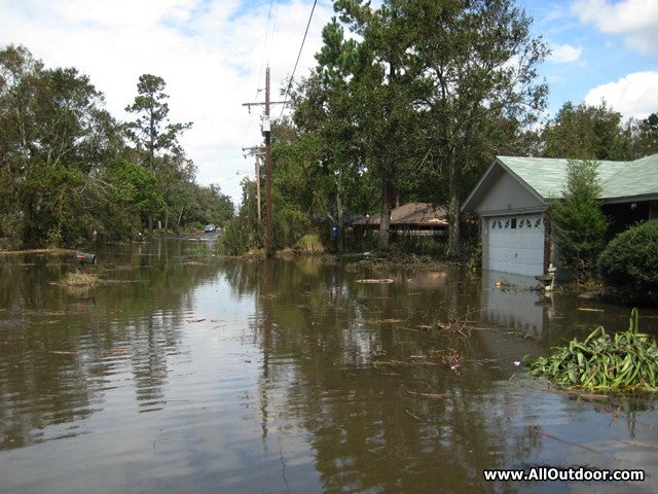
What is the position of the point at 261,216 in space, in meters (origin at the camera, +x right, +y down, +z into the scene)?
(-5.13, -2.31, 42.94)

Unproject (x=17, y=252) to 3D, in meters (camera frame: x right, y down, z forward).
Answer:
(-21.21, 0.39, 38.47)

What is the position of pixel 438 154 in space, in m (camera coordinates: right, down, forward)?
(6.02, -5.06, 31.00)

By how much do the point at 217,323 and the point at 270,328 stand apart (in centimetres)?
148

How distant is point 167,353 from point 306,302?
6641 millimetres

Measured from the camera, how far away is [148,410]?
6.53 m

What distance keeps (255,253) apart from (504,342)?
2801 cm

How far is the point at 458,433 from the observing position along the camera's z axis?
562 cm

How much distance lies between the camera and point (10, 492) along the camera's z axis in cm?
444

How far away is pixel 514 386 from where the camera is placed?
7.30m

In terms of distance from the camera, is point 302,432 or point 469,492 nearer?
point 469,492

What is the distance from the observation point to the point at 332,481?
465 centimetres

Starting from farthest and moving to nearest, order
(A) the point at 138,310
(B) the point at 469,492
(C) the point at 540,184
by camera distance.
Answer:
(C) the point at 540,184 → (A) the point at 138,310 → (B) the point at 469,492

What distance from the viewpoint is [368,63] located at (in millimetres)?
34500

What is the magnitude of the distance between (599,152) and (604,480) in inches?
1892

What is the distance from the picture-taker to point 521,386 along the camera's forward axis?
7.30 meters

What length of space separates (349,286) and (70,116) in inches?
1562

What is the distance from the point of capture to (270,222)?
35375mm

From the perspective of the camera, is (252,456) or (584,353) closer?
(252,456)

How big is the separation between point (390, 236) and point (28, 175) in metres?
27.3

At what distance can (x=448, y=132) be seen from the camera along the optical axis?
99.3ft

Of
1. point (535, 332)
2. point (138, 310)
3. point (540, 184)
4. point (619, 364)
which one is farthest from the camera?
point (540, 184)

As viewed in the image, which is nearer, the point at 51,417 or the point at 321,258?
the point at 51,417
